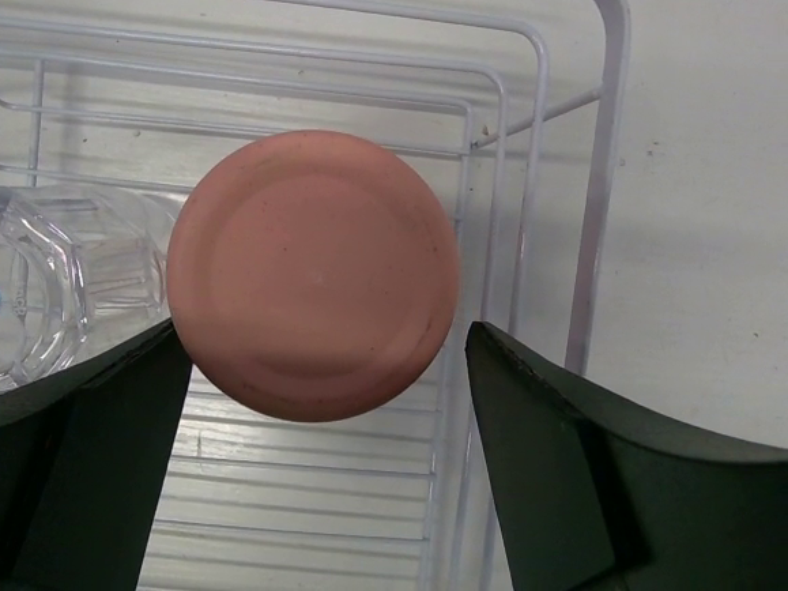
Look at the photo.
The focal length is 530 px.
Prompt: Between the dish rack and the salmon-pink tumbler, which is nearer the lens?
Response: salmon-pink tumbler

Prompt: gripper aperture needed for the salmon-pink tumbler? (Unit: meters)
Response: 0.058

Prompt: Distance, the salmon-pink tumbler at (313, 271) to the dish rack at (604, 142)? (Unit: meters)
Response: 0.093

